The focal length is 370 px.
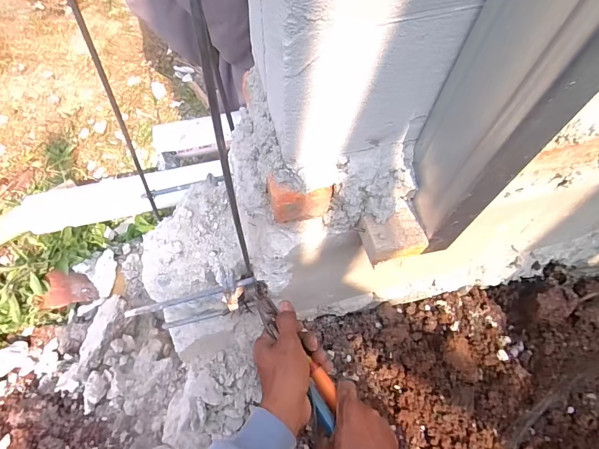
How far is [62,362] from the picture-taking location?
2.715ft

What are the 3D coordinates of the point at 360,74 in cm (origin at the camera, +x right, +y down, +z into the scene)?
(4.0, -10.1, 25.3)

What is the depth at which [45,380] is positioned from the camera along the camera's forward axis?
31.66 inches

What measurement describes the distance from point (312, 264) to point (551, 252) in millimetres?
456

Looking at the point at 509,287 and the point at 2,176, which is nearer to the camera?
the point at 509,287

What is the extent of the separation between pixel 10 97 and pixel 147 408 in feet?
4.057

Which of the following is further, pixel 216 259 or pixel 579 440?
pixel 579 440

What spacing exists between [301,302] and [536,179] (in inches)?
12.64

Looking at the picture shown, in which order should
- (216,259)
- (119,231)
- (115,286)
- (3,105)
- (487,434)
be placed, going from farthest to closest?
(3,105) → (119,231) → (115,286) → (487,434) → (216,259)

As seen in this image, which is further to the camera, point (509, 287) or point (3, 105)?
point (3, 105)

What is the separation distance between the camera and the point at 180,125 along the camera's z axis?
33.46 inches

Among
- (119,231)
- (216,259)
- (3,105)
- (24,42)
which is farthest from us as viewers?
(24,42)

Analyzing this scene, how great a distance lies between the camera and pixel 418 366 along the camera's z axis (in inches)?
22.92

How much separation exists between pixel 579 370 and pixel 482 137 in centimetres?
62.0

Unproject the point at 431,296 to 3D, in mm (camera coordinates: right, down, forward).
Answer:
(215, 118, 618)

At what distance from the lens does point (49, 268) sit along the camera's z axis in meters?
0.931

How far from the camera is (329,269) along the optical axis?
462mm

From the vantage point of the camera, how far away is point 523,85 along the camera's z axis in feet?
0.695

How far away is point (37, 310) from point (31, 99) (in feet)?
2.666

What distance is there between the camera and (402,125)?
0.316 metres

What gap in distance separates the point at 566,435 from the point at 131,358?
79.5 cm

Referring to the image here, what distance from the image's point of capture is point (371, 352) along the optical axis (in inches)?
23.29

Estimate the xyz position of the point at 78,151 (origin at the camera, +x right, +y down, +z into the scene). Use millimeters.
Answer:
(-722, -238, 1163)
